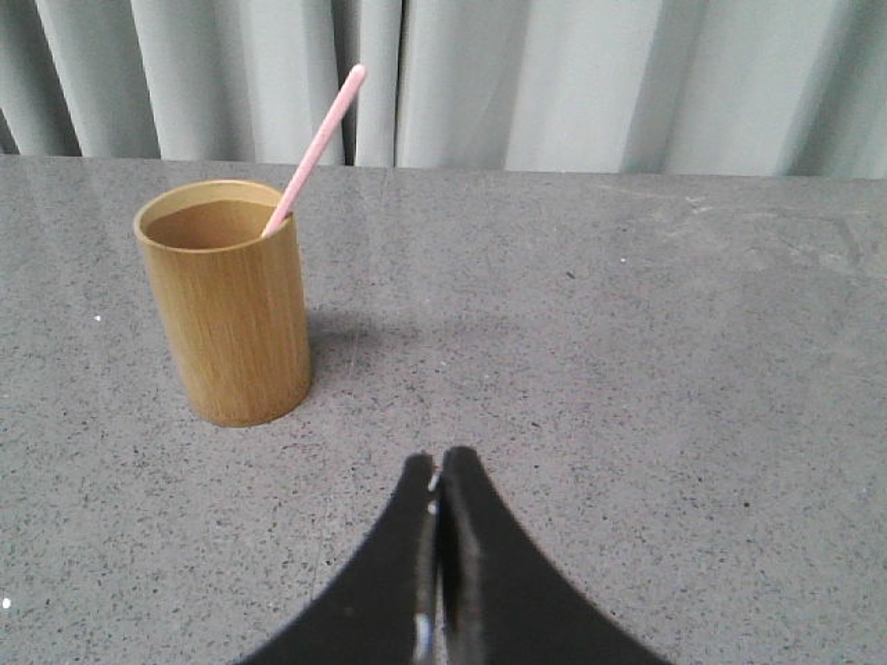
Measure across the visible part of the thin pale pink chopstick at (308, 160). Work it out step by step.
Physical size ≈ 10.2 cm
Edge pixels: (266, 235), (363, 66)
Size in the image = √((363 − 266)² + (235 − 66)²) = 195 px
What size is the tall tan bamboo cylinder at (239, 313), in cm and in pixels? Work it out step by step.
Physical size ≈ 14.7 cm
Edge pixels: (201, 182), (270, 419)
Size in the image = √((270 − 201)² + (419 − 182)²) = 247 px
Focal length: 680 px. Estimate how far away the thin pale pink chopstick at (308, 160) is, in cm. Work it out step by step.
Distance from the camera = focal length × physical size / size in the image = 680 × 10.2 / 195 = 35.6 cm
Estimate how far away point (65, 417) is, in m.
0.42
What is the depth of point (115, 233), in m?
0.59
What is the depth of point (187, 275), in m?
0.35
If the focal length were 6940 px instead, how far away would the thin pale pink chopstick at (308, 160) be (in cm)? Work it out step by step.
Distance from the camera = focal length × physical size / size in the image = 6940 × 10.2 / 195 = 363.0 cm
